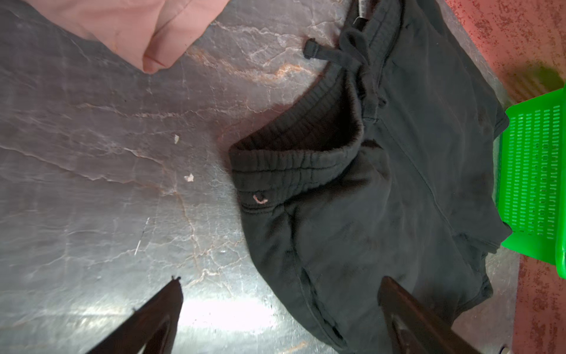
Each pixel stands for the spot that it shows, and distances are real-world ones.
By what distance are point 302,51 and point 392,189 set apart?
186 millimetres

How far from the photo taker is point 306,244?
176mm

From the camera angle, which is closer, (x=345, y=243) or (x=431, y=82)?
(x=345, y=243)

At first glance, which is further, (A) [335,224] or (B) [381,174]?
(B) [381,174]

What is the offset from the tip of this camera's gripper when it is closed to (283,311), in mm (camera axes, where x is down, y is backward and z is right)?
(76, -105, 3)

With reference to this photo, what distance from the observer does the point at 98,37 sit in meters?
0.116

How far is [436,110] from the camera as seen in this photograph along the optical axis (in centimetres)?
27.2

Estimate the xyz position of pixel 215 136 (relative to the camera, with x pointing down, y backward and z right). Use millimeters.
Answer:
(-31, -166, -54)

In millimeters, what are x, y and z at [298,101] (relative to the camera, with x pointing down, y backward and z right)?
(-70, -200, 17)

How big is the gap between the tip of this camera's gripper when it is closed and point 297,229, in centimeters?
8.0

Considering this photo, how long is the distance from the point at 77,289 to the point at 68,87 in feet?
0.388

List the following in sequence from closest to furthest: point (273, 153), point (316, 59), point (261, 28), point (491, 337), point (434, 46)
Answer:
point (273, 153), point (261, 28), point (316, 59), point (434, 46), point (491, 337)

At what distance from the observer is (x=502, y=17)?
0.380 metres

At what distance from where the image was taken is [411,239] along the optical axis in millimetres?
259

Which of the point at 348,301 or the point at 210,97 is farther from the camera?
the point at 348,301

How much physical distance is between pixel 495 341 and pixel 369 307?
1.785 feet

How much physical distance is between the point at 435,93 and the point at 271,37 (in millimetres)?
234

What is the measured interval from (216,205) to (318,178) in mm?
89

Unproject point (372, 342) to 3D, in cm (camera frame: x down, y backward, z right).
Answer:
(16.5, -21.1, 9.7)

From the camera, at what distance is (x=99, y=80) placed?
0.130m

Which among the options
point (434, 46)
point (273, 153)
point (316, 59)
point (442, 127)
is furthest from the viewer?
point (442, 127)

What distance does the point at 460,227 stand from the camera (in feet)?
1.053

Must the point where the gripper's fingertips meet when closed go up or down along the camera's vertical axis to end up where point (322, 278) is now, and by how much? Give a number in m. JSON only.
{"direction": "down", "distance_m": 0.037}

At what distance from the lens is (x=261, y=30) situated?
0.184 meters

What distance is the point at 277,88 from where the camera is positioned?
19.3 centimetres

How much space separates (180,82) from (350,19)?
0.690ft

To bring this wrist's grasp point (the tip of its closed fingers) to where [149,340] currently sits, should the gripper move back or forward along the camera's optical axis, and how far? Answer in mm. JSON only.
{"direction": "back", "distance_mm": 20}
